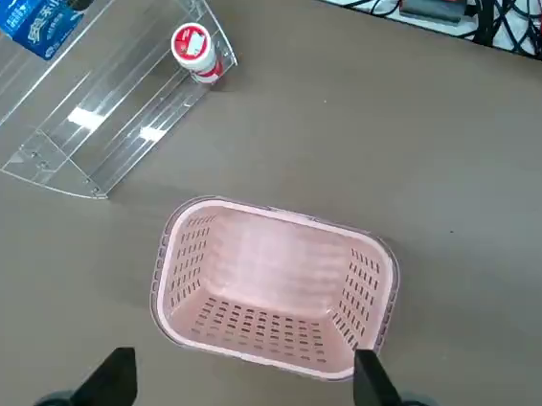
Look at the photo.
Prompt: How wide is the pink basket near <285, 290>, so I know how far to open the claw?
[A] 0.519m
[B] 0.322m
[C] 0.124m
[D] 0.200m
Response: D

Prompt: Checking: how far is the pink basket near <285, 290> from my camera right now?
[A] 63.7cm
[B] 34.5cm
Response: A

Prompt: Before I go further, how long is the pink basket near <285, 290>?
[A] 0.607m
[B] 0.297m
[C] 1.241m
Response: B

